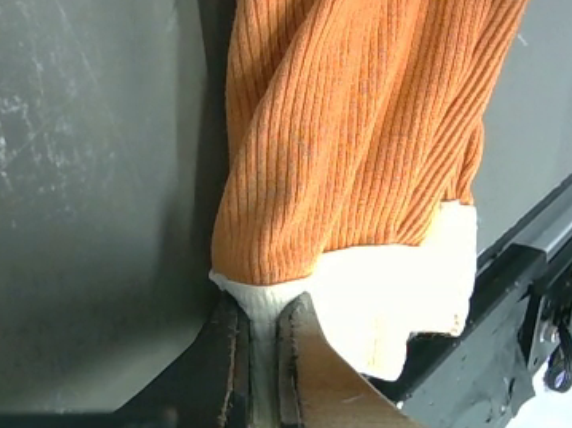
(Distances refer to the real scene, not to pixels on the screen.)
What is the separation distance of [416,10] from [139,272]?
0.081m

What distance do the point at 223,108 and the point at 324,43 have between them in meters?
0.025

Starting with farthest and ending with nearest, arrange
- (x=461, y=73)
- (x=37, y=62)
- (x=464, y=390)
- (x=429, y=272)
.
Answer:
(x=464, y=390) > (x=429, y=272) > (x=461, y=73) > (x=37, y=62)

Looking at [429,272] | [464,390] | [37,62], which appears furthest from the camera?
[464,390]

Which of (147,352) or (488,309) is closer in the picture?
(147,352)

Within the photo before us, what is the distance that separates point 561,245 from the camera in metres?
0.369

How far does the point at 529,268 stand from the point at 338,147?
0.793 feet

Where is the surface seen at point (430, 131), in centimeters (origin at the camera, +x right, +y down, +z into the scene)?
(3.3, -1.9, 14.2)

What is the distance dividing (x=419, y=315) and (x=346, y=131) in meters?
0.060

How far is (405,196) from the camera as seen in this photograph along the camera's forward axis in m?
0.146

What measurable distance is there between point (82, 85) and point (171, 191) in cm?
3.0

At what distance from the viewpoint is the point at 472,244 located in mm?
166

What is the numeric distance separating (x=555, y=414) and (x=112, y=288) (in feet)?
1.421

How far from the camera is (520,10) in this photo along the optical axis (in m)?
0.140

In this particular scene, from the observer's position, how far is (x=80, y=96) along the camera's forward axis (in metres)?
0.103

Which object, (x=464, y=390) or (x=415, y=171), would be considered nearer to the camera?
(x=415, y=171)

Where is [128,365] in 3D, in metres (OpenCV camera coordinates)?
(-0.034, 0.032, 0.131)

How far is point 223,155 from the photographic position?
0.134m

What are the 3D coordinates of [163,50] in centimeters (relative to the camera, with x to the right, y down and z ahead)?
(-2.3, -3.0, 11.4)

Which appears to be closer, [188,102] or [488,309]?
[188,102]

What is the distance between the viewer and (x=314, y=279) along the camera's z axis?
138 mm

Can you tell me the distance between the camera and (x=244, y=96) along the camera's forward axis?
0.404 feet

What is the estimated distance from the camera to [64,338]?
0.116 metres
